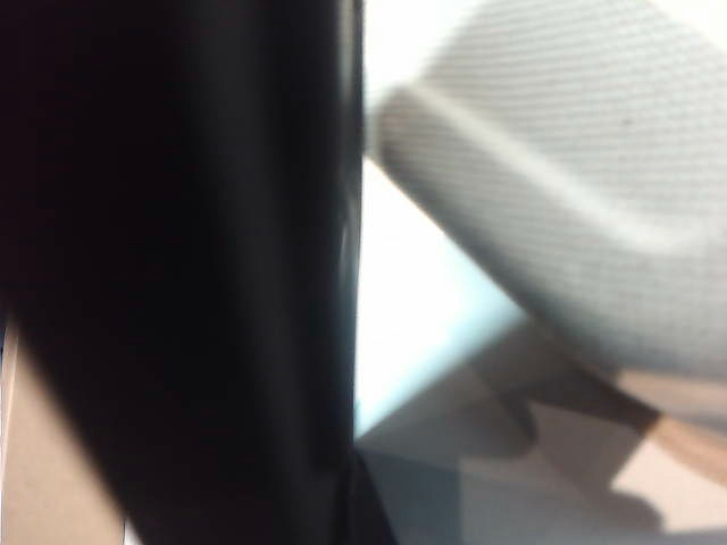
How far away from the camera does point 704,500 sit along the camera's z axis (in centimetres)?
9.0

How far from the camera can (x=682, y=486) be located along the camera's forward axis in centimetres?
9.3

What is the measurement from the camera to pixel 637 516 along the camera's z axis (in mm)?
98

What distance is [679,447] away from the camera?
0.309 ft

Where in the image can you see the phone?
[170, 273]

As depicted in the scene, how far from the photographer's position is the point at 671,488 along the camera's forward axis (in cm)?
9.5

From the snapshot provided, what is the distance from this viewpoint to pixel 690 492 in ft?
0.302
